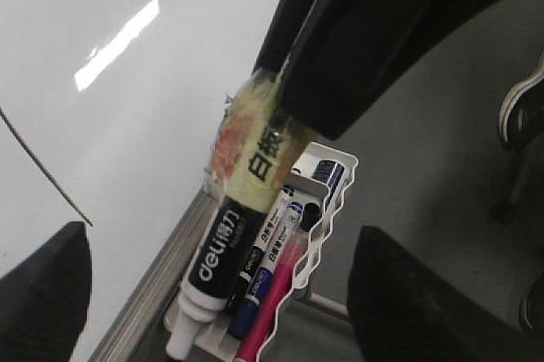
Operator: how far till the fingertips are even with the marker located at (296, 248)
Robot: 302 millimetres
Operator: can u tell if the marker located at (296, 248) is left or right of gripper
Robot: right
